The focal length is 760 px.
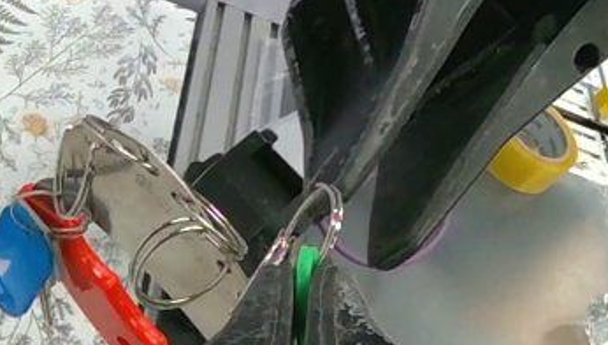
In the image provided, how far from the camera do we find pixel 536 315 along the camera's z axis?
0.718 metres

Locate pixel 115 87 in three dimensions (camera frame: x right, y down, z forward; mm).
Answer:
(-164, -74, 665)

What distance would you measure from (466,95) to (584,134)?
0.790 m

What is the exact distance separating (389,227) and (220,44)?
0.591 meters

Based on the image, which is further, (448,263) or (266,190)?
(448,263)

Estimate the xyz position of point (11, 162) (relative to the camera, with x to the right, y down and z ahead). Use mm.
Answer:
(-223, -7, 581)

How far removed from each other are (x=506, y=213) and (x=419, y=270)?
0.495 ft

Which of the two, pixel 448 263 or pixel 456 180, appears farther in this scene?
pixel 448 263

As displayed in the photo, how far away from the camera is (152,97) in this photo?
67.6cm

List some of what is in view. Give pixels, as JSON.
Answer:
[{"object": "red strap", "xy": [108, 301]}, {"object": "blue-headed key", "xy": [16, 256]}]

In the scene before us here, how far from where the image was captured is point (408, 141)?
20.1cm

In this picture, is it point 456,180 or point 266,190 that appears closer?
point 456,180

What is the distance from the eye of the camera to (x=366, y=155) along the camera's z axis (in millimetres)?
172

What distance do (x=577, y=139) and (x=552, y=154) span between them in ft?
0.433

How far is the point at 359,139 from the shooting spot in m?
0.174

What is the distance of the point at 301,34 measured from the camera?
0.222 metres

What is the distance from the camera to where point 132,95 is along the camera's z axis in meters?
0.667

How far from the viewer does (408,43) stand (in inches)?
7.03
